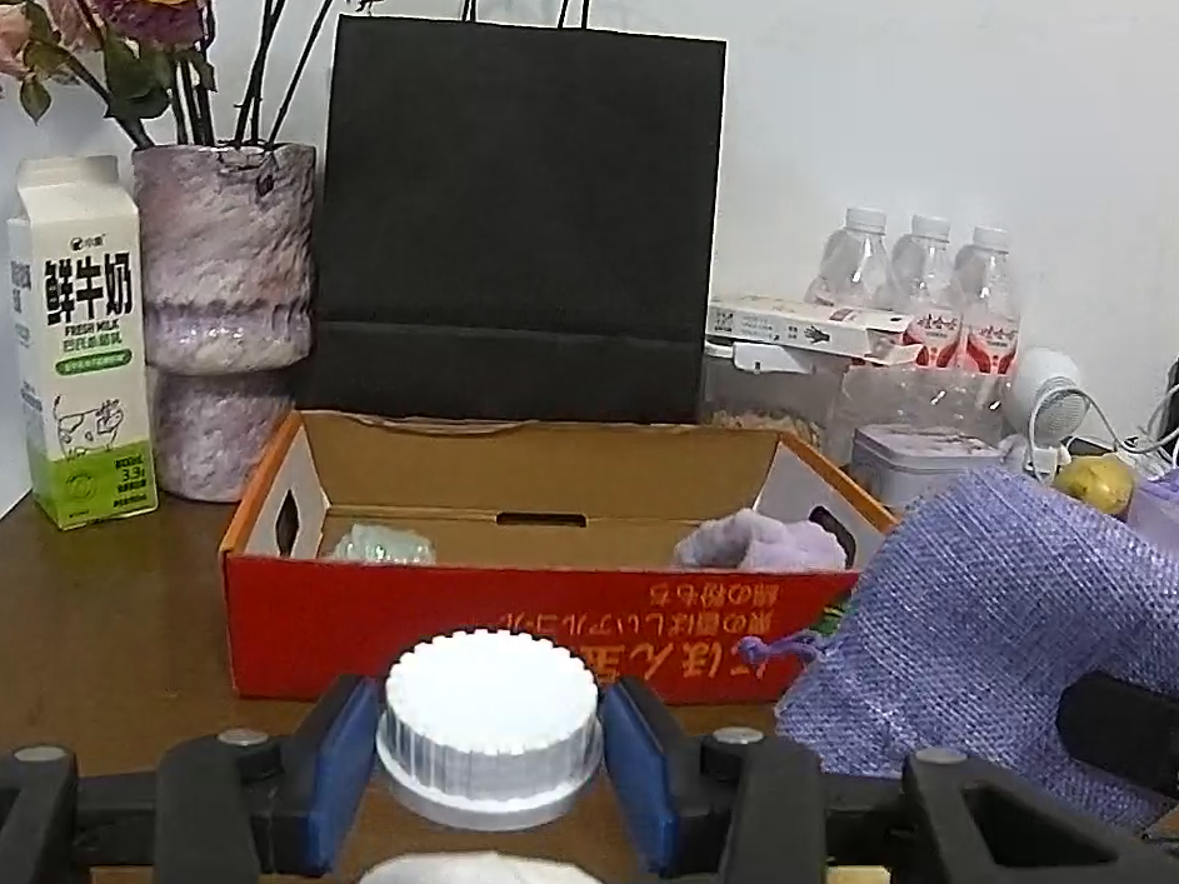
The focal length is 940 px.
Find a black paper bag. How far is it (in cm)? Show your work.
Pixel: (514, 223)
Endpoints: (497, 419), (529, 28)
Size in the image = √((529 - 497)² + (419 - 28)²) = 392 px
Physical size ≈ 25.6 cm
Distance = focal length · physical size / size in the image = 940 · 25.6 / 392 = 61.4 cm
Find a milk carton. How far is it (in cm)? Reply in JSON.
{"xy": [76, 274], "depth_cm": 51.9}
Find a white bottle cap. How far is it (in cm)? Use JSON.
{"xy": [486, 725], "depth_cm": 14.6}
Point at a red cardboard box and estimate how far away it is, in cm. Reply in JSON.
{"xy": [556, 528], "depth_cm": 60.8}
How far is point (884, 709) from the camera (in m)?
0.206
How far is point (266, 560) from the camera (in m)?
0.374
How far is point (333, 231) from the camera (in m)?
0.574
